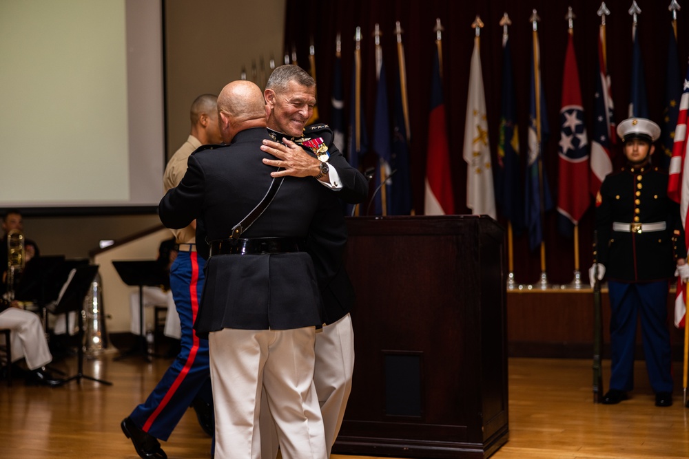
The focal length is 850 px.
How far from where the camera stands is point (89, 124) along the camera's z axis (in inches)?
278

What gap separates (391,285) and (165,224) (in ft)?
4.25

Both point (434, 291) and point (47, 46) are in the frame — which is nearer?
point (434, 291)

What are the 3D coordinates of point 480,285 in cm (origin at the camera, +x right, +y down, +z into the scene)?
(55, 23, 342)

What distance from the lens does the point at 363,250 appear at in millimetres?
3564

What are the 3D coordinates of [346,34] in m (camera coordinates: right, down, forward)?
(0.02, -1.84, 7.97)

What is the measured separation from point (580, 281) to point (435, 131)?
178 centimetres

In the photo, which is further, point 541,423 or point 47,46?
point 47,46

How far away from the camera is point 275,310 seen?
2314mm

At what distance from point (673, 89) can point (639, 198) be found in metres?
1.97

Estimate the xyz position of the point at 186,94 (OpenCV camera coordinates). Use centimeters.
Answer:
(-166, -142, 887)

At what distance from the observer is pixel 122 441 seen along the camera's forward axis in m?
3.96

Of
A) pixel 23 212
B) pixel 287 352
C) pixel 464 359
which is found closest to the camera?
pixel 287 352

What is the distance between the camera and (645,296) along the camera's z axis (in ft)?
15.9

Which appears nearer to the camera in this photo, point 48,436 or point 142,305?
point 48,436

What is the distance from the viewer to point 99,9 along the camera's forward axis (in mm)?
7004

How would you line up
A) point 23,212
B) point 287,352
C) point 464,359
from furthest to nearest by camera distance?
point 23,212 > point 464,359 > point 287,352

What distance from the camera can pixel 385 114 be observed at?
24.6 feet

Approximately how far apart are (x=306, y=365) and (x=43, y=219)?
656 cm

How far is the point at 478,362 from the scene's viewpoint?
3.41 metres

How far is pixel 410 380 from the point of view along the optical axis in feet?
11.5

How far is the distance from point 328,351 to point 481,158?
4685mm

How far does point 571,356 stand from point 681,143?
230 cm
